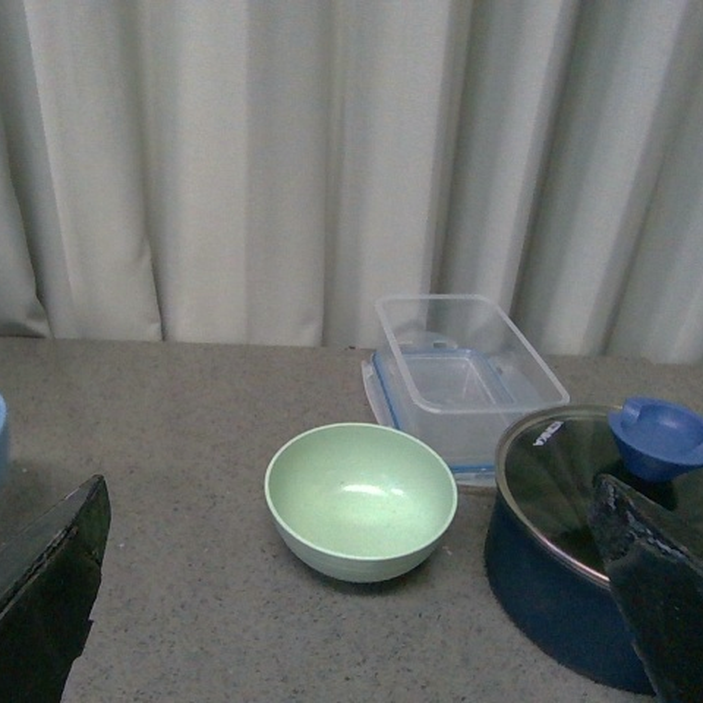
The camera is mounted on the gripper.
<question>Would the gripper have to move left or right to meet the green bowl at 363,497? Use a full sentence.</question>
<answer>With the gripper as reference, the green bowl at 363,497 sits to the right.</answer>
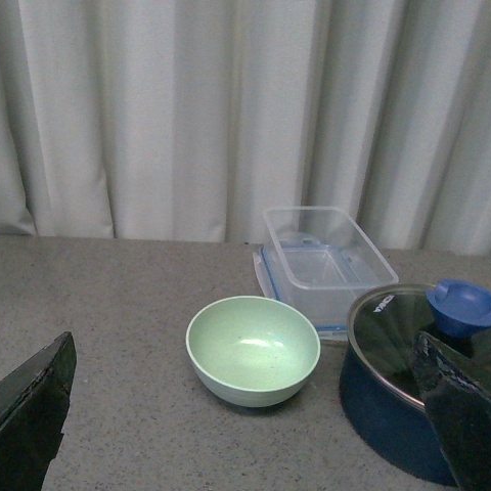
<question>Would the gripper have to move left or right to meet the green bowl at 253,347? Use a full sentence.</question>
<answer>With the gripper as reference, the green bowl at 253,347 sits to the right.</answer>
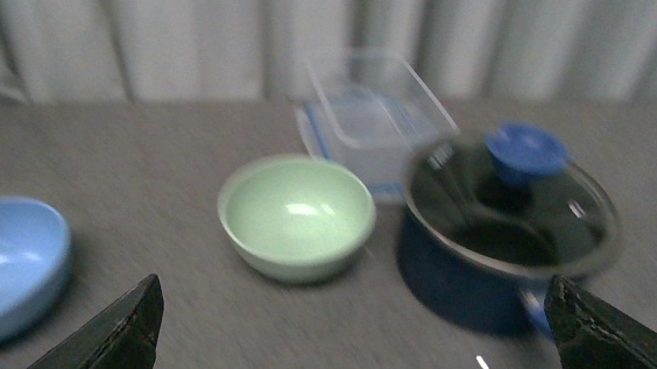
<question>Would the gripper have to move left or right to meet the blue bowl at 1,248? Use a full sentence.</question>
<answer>With the gripper as reference, the blue bowl at 1,248 sits to the left.</answer>
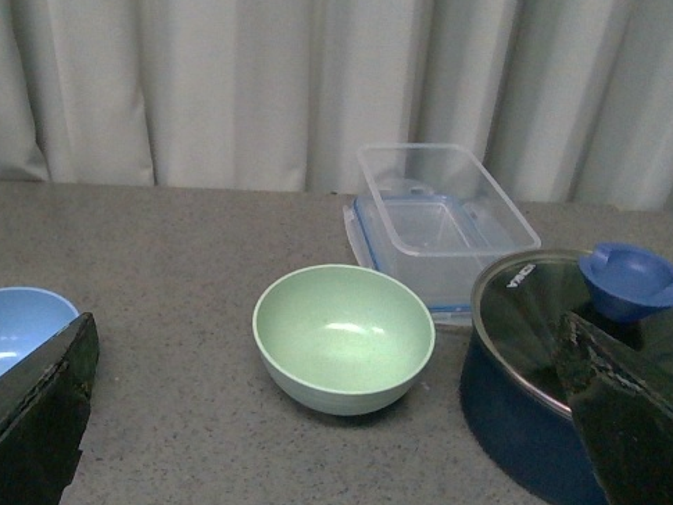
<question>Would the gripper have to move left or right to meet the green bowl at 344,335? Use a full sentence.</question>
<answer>With the gripper as reference, the green bowl at 344,335 sits to the right.</answer>
